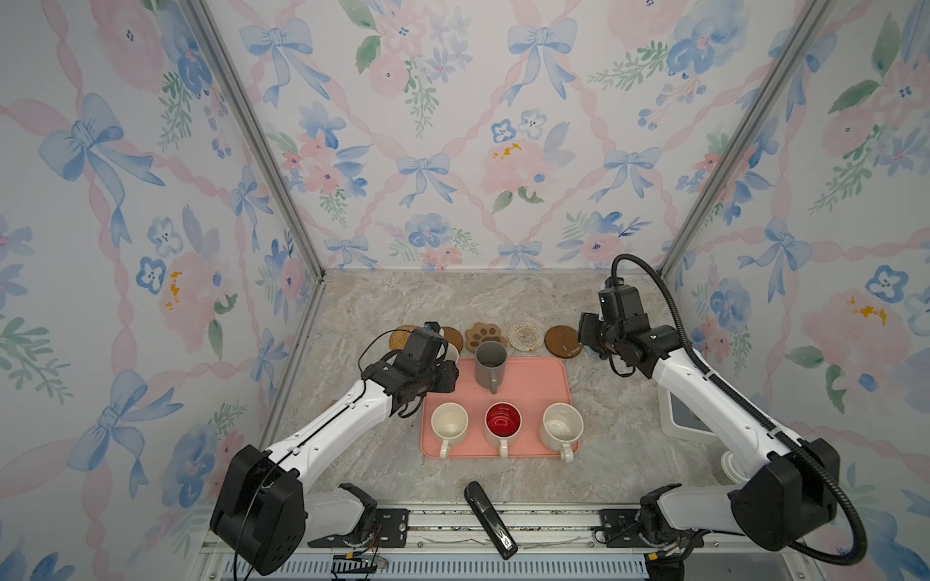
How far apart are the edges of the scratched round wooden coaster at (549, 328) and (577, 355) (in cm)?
11.3
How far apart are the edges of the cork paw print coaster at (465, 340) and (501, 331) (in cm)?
11.0
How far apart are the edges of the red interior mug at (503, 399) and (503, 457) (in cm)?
12.5
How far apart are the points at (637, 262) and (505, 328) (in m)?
0.528
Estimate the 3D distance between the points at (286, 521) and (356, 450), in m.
0.466
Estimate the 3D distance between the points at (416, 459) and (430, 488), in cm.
7.3
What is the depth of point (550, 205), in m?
1.078
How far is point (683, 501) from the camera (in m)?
0.596
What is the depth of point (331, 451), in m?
0.475
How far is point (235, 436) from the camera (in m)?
0.836
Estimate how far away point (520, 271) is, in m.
1.258
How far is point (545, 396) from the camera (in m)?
0.940
